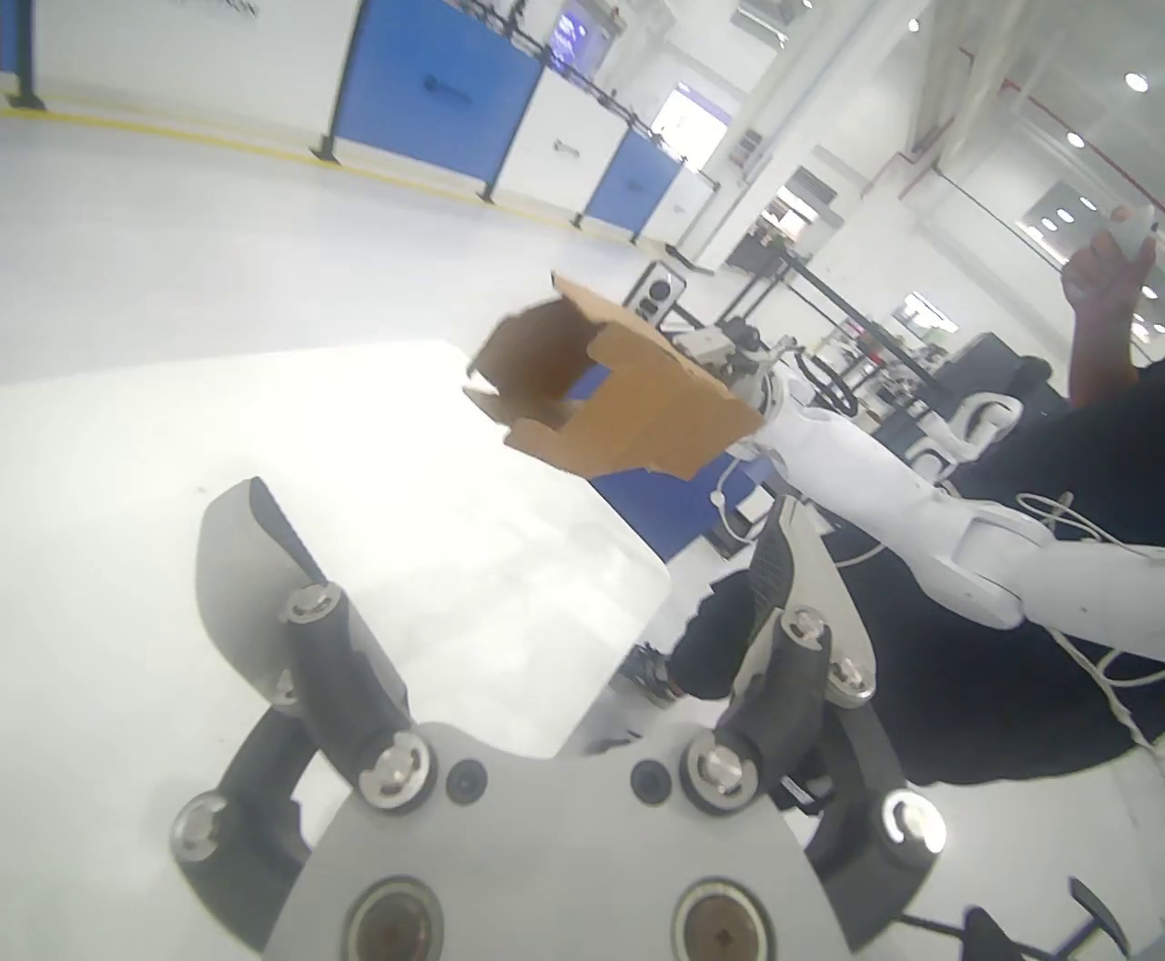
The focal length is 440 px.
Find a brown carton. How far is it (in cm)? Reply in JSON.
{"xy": [661, 415], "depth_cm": 21.7}
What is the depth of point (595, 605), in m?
0.576
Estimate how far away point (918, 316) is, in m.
5.504
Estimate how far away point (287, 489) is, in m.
0.458
